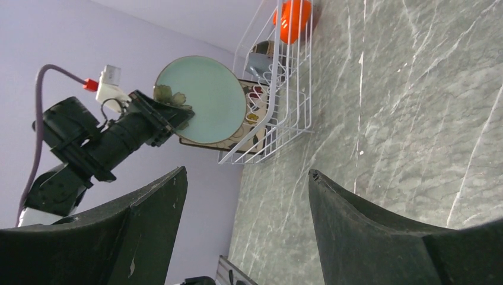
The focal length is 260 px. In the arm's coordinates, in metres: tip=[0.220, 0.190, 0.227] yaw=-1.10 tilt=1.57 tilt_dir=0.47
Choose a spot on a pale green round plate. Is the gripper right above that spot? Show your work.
Pale green round plate: at (196, 76)
Spot straight below the gripper: (486, 231)
Error right in the picture: about -0.233 m
Error up in the picture: about 0.372 m
Picture right, in the arm's axes = (cos(yaw), sin(yaw)) = (cos(-1.10), sin(-1.10)) = (0.454, -0.891)
Picture up, in the arm's axes = (-sin(yaw), cos(yaw)) = (0.891, 0.454)
Move = error right * picture right + error up * picture up = -0.233 * (0.454, -0.891) + 0.372 * (0.891, 0.454) = (0.226, 0.376) m
Goal = tip + move = (0.220, 0.190) + (0.226, 0.376) = (0.446, 0.566) m
Length of the move = sqrt(0.226^2 + 0.376^2) = 0.439 m
Lined up (within 0.02 m)? 0.439 >= 0.02, so no
